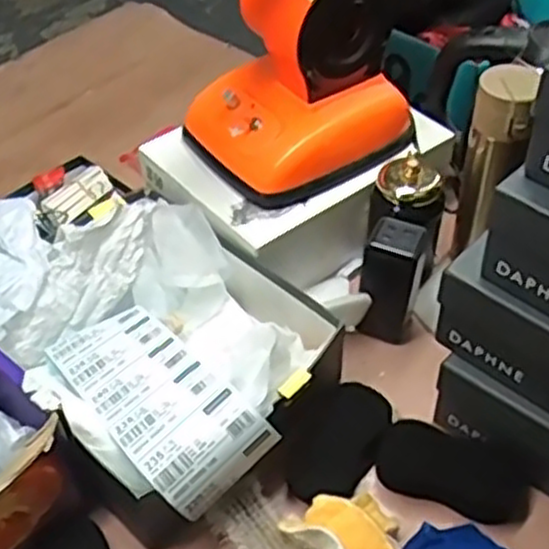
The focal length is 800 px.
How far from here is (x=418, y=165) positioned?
807 millimetres

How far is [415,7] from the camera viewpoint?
0.998 m

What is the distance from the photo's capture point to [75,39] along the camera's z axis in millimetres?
1296

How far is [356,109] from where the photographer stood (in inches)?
32.99

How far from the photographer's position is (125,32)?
1.308 metres

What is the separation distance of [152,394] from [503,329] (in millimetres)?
299

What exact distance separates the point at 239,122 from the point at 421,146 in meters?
0.219

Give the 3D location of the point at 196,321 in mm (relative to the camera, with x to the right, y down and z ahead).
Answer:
(-80, 48, 816)

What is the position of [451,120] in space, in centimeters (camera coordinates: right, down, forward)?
(20.9, -18.2, 94.8)

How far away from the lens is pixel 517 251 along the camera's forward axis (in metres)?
0.605

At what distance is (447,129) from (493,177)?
115 millimetres

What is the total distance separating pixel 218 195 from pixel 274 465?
0.289 m

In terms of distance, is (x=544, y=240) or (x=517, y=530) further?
(x=517, y=530)

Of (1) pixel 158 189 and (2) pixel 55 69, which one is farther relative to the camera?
(2) pixel 55 69

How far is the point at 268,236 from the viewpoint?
815 mm

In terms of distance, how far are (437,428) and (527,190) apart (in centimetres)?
27.0

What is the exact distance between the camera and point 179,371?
69.2 cm

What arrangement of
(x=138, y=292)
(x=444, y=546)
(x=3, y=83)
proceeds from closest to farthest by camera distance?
(x=444, y=546) → (x=138, y=292) → (x=3, y=83)

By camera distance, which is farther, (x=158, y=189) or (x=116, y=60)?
(x=116, y=60)

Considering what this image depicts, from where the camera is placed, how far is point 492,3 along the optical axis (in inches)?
40.55

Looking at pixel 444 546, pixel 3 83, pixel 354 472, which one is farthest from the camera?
pixel 3 83

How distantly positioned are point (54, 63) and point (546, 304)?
0.925 m

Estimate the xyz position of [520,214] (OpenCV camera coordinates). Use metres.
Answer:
(0.180, -0.044, 0.586)
